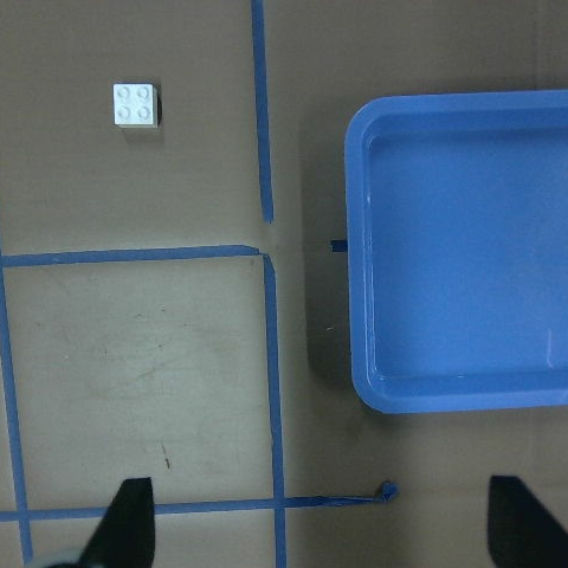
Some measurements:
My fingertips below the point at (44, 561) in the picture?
Nope.
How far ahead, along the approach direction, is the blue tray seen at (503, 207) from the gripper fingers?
Along the gripper's pointing direction, the blue tray seen at (503, 207) lies ahead of the fingertips by 33.7 centimeters.
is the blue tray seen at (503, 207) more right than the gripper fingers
Yep.
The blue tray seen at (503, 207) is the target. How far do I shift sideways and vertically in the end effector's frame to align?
Aligning the claw with the blue tray seen at (503, 207) in the gripper's own frame takes 18.1 centimeters right and 8.9 centimeters up.
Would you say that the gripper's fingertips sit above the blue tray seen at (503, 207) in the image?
Nope.
